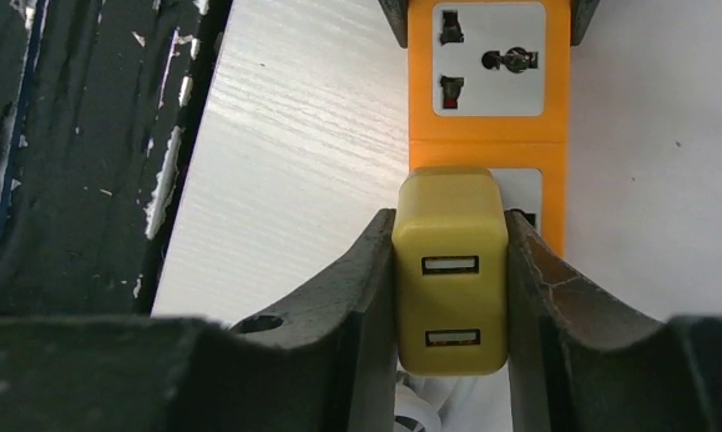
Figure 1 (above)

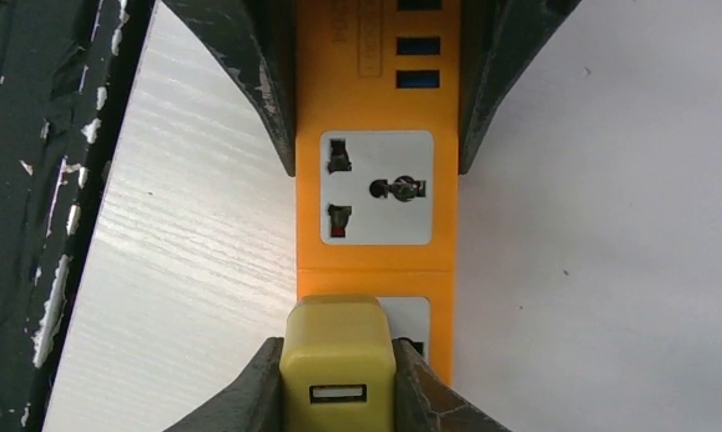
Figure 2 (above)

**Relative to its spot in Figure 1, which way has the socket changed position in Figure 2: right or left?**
left

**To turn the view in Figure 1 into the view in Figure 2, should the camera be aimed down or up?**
up

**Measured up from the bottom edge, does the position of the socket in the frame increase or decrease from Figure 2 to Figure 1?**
increase

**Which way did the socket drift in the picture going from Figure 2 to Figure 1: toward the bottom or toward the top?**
toward the top

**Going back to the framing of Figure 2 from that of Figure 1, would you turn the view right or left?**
right

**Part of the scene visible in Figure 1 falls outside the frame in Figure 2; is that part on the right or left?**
left

